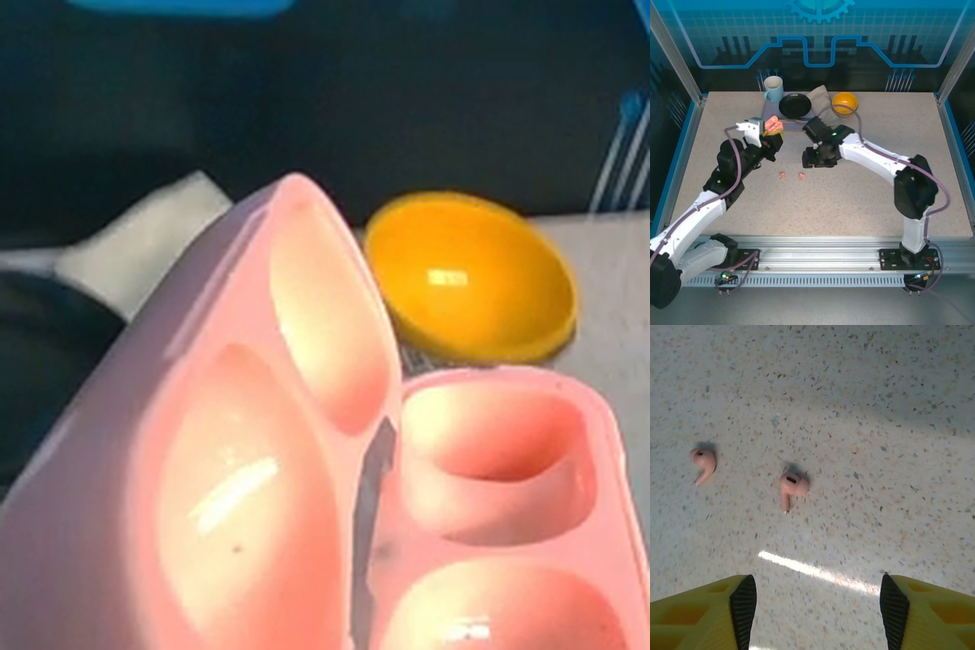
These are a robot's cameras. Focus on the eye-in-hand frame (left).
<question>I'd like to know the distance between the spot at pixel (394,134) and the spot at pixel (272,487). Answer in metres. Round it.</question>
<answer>I get 0.59 metres.</answer>
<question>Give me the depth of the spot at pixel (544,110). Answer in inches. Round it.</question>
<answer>Its depth is about 27 inches.</answer>
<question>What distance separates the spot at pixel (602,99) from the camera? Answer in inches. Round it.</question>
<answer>27 inches.</answer>
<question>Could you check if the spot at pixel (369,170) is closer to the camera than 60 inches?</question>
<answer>yes</answer>
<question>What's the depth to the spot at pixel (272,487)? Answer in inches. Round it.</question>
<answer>I'd estimate 3 inches.</answer>
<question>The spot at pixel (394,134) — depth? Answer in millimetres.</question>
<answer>The spot at pixel (394,134) sits about 649 millimetres away.</answer>
